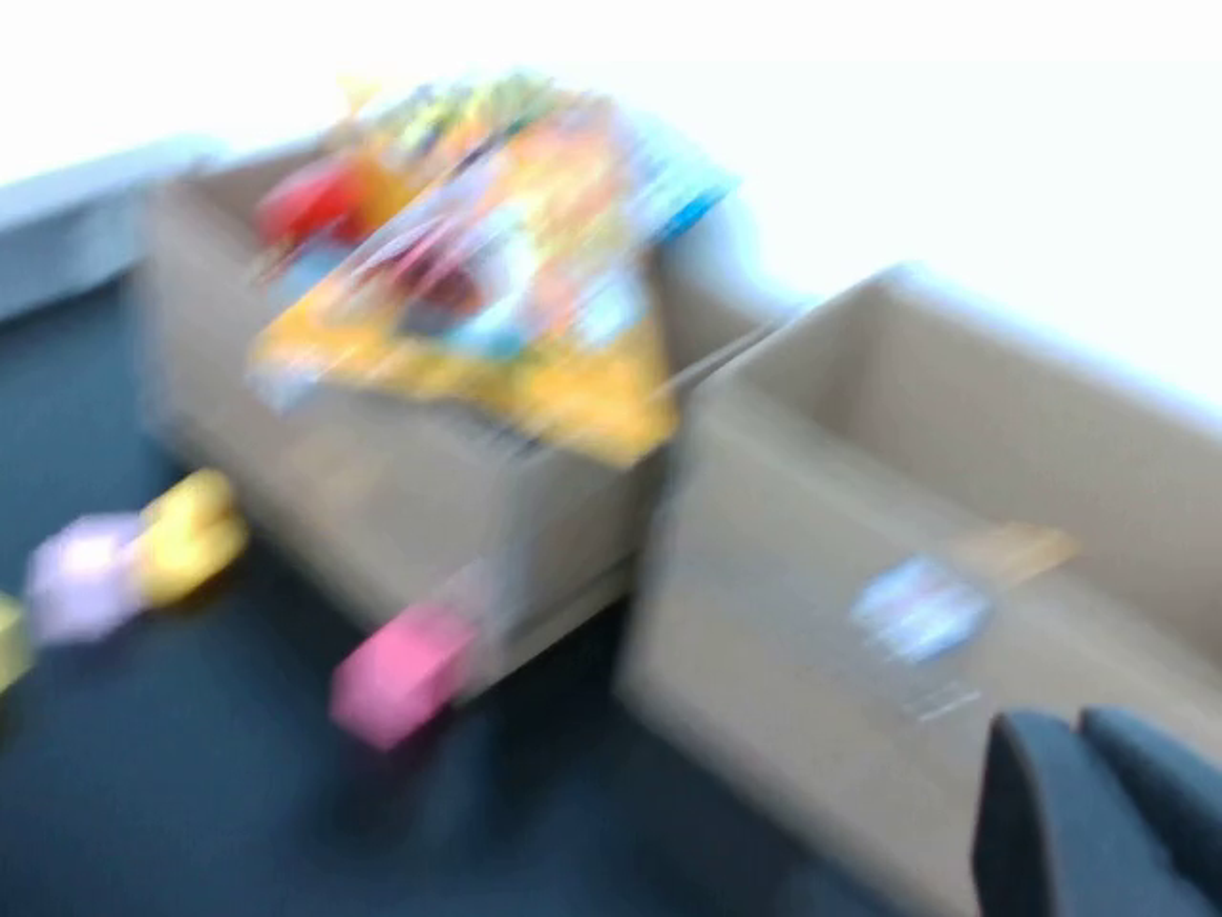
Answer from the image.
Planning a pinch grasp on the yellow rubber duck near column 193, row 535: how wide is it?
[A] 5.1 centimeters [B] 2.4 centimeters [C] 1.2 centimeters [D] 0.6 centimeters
[A]
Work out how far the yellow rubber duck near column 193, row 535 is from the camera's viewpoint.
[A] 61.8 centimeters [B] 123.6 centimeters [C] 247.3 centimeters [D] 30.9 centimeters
[A]
